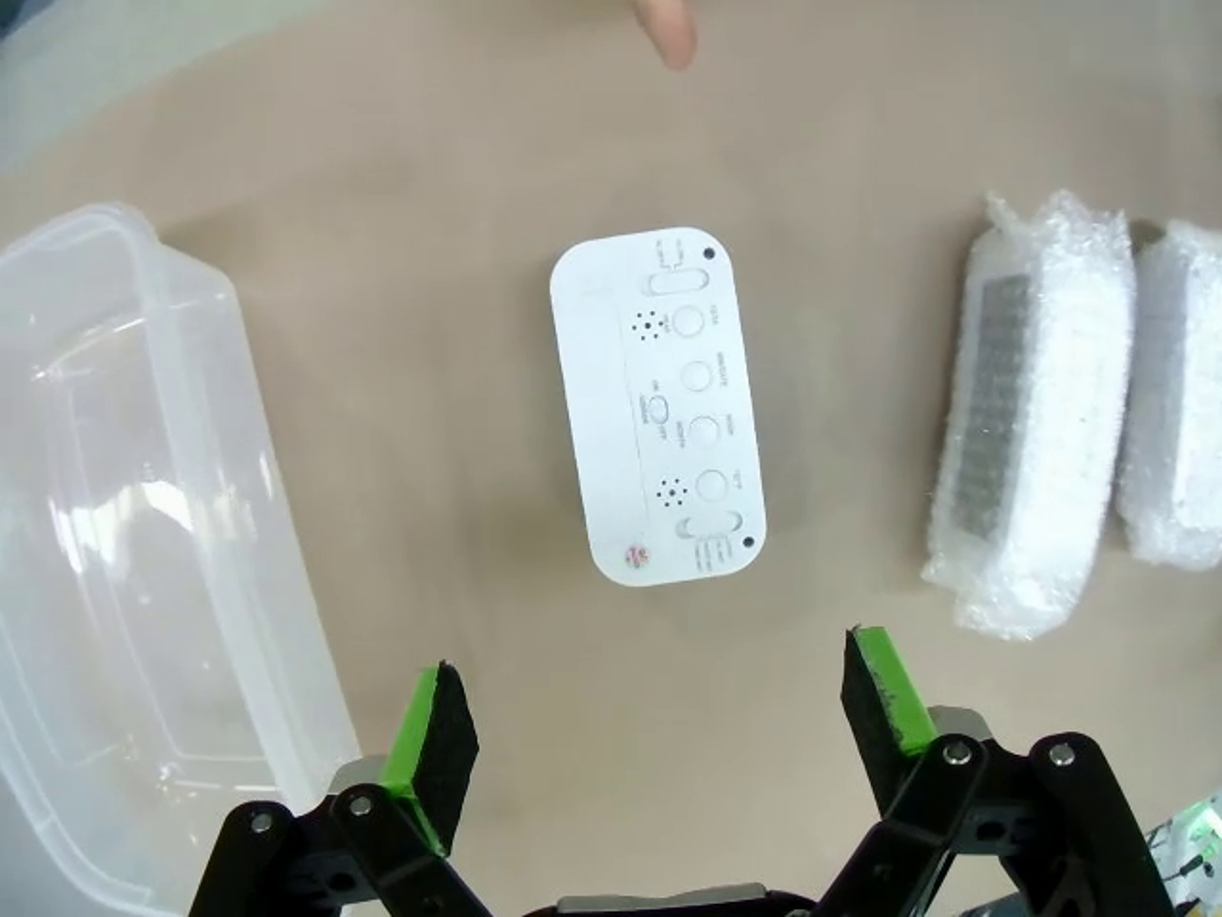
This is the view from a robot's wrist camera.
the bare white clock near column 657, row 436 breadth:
2.7in
